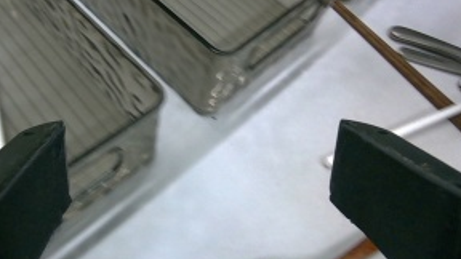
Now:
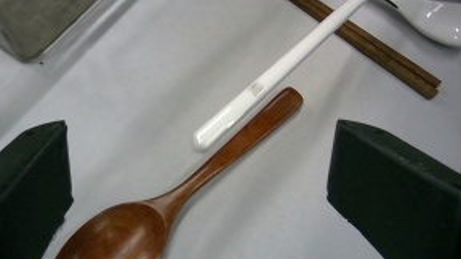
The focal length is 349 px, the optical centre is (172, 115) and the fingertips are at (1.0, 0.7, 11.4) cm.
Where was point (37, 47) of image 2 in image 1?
[214, 104]
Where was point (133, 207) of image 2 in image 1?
out of view
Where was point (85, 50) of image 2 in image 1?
[251, 114]
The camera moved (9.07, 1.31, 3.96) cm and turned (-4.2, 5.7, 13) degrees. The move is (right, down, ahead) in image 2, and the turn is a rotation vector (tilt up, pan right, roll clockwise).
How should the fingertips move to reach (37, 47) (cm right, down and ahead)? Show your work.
Same point in image 1: (214, 104)
Lens distortion: small
With the camera's turn undone = (214, 104) rotated by (4.2, -5.7, -13) degrees = (173, 73)
Parallax in x = 173 - 37 = 136 px
Pixels from centre = 173 - 172 = 1 px
Depth = (focal length * move right - pixels from centre * move ahead) / parallax = (349 * 9.07 - 1 * 3.96) / 136 = (3165.43 - 3.96) / 136 = 3161.47 / 136 = 23.2 cm
Right of the camera = (x - centre x) * depth / focal length = (37 - 172) * 23.2 / 349 = -9.0 cm
Down from the camera = (y - centre y) * depth / focal length = (47 - 115) * 23.2 / 349 = -4.5 cm
Offset = (right, down, depth) - fingertips = (-9.0, -4.5, 23.2) - (1.0, 0.7, 11.4) = (-10.0, -5.2, 11.8) cm
Between the fingers? no
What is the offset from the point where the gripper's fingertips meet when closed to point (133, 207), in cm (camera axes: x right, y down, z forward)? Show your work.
Same point in image 1: out of view, so can't triangulate
Estimated depth ≈ 18.2 cm
Right of the camera = (x - centre x) * depth / focal length = (133 - 172) * 18.2 / 349 = -2.0 cm
Down from the camera = (y - centre y) * depth / focal length = (207 - 115) * 18.2 / 349 = 4.8 cm
Offset = (right, down, depth) - fingertips = (-2.0, 4.8, 18.2) - (1.0, 0.7, 11.4) = (-3.0, 4.1, 6.8) cm
Between the fingers? no
